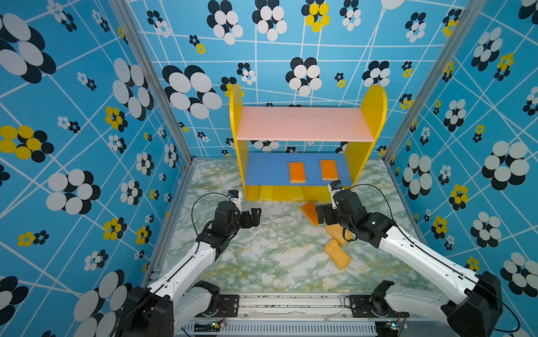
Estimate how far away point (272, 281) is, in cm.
81.0
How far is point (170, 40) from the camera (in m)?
0.80
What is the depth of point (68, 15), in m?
0.54
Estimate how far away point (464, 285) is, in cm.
40.8
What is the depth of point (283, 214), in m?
1.00
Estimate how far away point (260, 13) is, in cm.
74.1
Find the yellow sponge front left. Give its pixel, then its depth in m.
(266, 193), 1.054 m
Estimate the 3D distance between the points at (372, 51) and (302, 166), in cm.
54.5
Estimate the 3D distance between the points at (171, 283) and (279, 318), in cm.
46.0
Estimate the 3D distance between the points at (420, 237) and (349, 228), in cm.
59.1
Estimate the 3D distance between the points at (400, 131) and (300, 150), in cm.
53.7
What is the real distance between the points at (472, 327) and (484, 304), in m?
0.07
